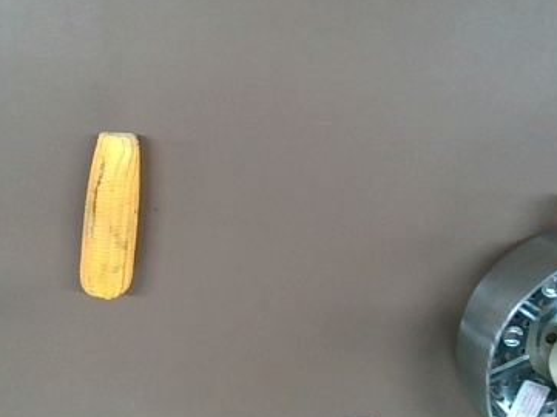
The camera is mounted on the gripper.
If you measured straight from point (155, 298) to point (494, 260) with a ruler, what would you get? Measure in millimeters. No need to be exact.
334 millimeters.
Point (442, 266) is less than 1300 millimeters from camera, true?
Yes.
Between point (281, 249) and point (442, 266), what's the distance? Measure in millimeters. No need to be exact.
157 millimeters.
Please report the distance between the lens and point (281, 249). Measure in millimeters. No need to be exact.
587 millimeters.
